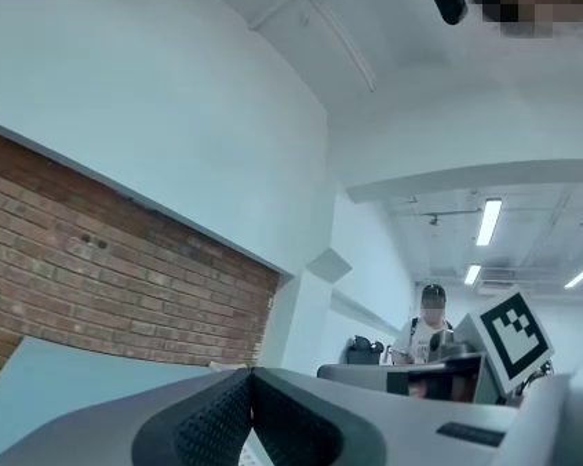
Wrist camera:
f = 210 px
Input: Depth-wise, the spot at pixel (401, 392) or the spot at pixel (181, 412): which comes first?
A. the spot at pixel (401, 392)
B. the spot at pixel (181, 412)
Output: B
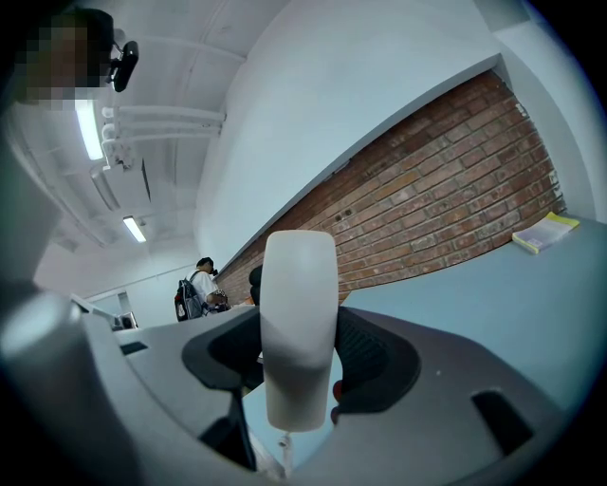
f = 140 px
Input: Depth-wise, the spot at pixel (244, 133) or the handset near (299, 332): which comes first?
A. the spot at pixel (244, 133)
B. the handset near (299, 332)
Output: B
